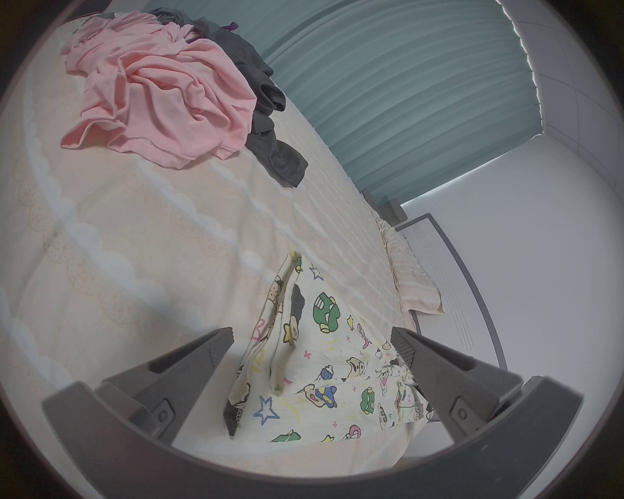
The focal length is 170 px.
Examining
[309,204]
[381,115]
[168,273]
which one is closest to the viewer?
[168,273]

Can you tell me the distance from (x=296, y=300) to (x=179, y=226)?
127mm

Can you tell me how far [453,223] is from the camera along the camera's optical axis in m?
1.12

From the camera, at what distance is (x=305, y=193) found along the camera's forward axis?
33.9 centimetres

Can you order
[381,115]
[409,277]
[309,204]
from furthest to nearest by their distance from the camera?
[381,115] > [409,277] > [309,204]

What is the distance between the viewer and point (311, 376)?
0.408 feet

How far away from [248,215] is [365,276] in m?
0.35

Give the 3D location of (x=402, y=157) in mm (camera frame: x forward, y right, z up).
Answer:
(1280, 826, 832)

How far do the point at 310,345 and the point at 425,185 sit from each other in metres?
1.91

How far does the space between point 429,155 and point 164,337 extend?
6.132 feet

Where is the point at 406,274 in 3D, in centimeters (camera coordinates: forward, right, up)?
(81.2, 50.6, -12.9)

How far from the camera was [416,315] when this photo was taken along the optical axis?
0.93 meters

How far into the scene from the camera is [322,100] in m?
0.99

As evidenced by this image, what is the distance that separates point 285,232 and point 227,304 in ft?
0.42

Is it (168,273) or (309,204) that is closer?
(168,273)

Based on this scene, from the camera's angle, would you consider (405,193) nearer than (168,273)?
No

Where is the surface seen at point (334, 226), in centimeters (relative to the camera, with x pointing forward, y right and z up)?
(39.9, 5.7, 5.5)

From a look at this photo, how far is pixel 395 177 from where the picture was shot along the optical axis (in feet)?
4.76

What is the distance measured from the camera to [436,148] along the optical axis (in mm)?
1144

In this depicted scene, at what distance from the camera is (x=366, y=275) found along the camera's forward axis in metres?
0.45

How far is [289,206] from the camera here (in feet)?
0.86

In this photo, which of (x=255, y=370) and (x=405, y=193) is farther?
(x=405, y=193)

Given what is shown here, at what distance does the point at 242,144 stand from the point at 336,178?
57.0cm
